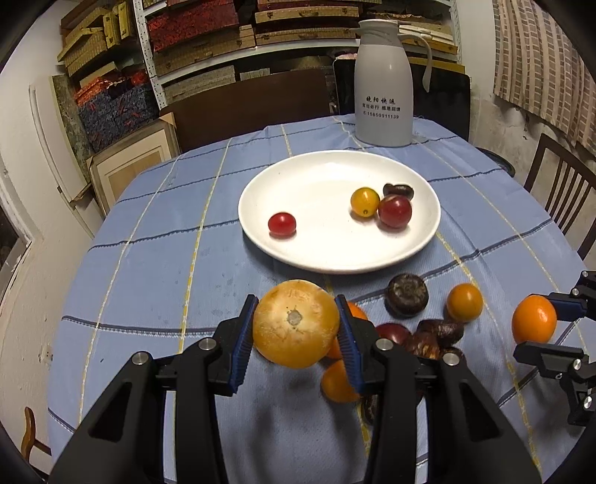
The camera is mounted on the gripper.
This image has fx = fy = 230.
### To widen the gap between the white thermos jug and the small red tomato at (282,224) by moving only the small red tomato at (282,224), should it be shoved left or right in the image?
Left

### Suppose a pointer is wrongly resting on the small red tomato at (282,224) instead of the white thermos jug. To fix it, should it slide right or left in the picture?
Right

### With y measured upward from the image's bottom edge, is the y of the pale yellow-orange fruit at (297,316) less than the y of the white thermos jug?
Yes

